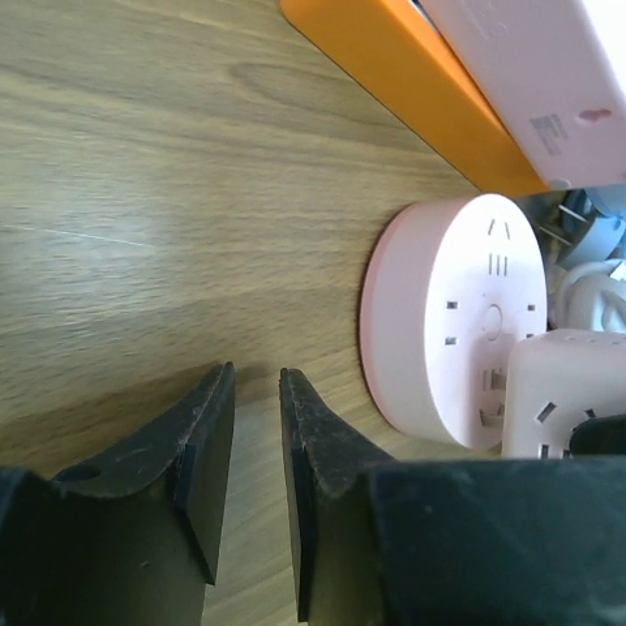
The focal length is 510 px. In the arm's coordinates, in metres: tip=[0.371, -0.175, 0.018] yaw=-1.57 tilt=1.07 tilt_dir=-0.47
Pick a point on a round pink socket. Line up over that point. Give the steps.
Round pink socket: at (455, 286)
Spot straight below the gripper: (255, 375)
Error right in the picture ≈ 0.072 m
Error up in the picture ≈ 0.028 m
Picture right, in the arm's axes = (cos(yaw), sin(yaw)) = (cos(-1.57), sin(-1.57)) = (0.001, -1.000)
Picture up, in the arm's axes = (-sin(yaw), cos(yaw)) = (1.000, 0.001)
Move = error right * picture right + error up * picture up = 0.072 * (0.001, -1.000) + 0.028 * (1.000, 0.001) = (0.028, -0.072) m
Target = tip + move = (0.371, -0.175) + (0.028, -0.072) = (0.399, -0.247) m
Distance to move = sqrt(0.028^2 + (-0.072)^2) = 0.077 m
Lined up before the move (within 0.02 m)? 0.077 >= 0.02, so no
